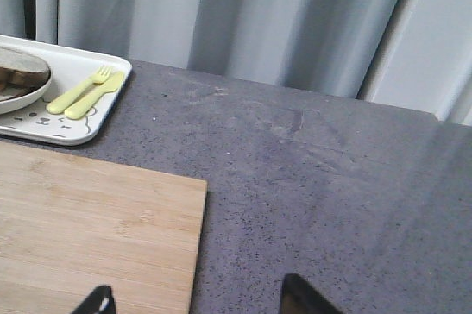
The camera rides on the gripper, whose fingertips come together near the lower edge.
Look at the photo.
After going 0.17 metres forward, am I still short of the cutting board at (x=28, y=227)? True or false?
true
Q: lateral offset of the cutting board from the end effector's fingertips.
left 0.146 metres
